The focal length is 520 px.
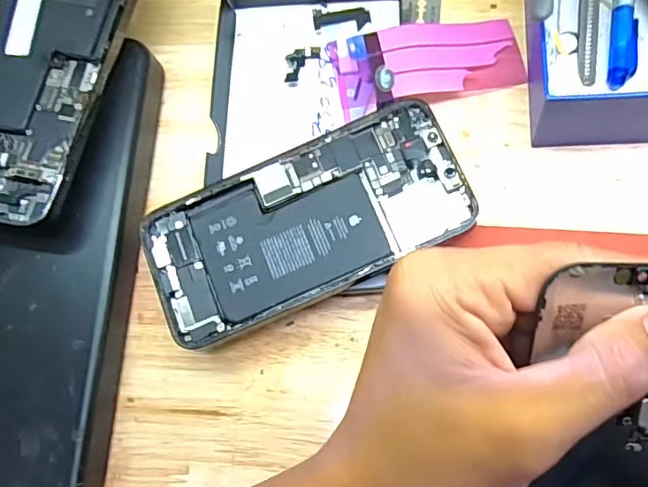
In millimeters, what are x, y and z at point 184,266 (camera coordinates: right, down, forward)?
(-68, 14, 273)

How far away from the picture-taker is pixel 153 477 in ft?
0.863

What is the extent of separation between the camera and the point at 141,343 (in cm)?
28.8

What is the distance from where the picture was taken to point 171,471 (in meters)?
0.261

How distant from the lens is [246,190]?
280 mm

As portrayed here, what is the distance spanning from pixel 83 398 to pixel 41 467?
3.6 cm

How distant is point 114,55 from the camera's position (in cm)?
30.9

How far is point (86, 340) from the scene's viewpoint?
0.271 metres

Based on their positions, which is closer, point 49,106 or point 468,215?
point 468,215

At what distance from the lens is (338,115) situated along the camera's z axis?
305 millimetres

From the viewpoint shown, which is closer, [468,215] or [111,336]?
[468,215]

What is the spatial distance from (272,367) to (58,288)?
0.116 meters

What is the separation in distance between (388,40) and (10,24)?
0.198 m

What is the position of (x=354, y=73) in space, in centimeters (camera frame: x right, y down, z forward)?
(2.0, -9.3, 30.9)

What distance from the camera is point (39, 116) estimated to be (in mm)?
297

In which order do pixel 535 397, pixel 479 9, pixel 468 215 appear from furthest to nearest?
pixel 479 9 > pixel 468 215 > pixel 535 397

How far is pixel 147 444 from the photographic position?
269 mm

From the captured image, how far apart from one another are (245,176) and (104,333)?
10.7cm

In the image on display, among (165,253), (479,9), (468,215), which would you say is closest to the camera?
(468,215)

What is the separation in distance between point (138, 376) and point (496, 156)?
0.223 m

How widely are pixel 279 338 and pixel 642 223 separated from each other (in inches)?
7.66

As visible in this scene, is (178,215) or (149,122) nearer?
(178,215)

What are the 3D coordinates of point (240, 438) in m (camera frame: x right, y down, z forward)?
(-0.041, 0.100, 0.259)
